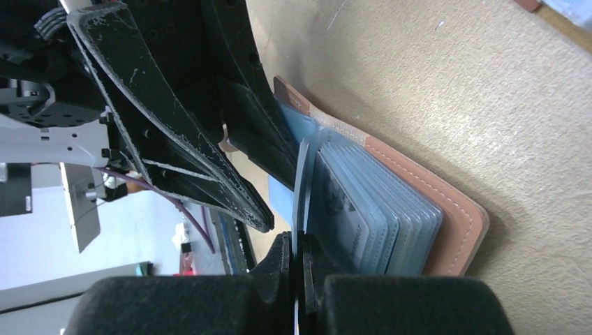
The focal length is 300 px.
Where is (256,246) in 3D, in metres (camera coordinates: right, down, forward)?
(-0.050, 0.083, 0.337)

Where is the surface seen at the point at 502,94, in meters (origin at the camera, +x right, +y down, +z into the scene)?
(0.062, -0.024, 0.092)

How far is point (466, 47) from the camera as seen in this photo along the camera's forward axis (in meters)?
0.100

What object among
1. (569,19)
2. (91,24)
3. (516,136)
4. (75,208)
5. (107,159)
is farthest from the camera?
(75,208)

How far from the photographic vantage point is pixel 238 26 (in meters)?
0.160

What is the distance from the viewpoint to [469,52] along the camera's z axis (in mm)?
100

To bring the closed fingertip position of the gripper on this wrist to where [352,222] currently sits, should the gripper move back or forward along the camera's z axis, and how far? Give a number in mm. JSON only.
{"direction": "back", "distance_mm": 36}

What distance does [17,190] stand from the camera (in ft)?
3.457

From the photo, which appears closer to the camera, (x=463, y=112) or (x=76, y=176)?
(x=463, y=112)

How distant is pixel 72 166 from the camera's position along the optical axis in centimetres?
115.8

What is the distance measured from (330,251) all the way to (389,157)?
0.152ft

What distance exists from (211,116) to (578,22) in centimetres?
17.5

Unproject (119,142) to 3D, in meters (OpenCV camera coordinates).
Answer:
(-0.251, -0.040, 0.415)

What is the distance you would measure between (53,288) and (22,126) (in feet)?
8.817

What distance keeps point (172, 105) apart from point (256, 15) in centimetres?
17.0

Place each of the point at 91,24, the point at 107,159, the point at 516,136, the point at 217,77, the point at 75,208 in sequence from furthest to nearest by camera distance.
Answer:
1. the point at 75,208
2. the point at 107,159
3. the point at 217,77
4. the point at 91,24
5. the point at 516,136

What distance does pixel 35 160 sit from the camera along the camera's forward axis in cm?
37.3

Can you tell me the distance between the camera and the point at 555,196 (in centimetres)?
8.2

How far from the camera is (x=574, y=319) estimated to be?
0.081m

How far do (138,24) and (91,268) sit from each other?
111.86 inches

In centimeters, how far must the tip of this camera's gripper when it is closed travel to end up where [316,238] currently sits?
2.4

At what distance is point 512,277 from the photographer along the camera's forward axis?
0.094 metres

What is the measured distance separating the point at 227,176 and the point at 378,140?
73 millimetres

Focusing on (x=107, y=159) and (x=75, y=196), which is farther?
(x=75, y=196)

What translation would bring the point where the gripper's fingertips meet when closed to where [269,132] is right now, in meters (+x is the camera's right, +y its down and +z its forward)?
(-0.016, -0.048, 0.023)

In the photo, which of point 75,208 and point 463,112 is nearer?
point 463,112

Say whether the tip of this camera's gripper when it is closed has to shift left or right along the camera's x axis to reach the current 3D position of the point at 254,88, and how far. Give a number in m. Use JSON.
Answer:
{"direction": "left", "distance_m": 0.024}
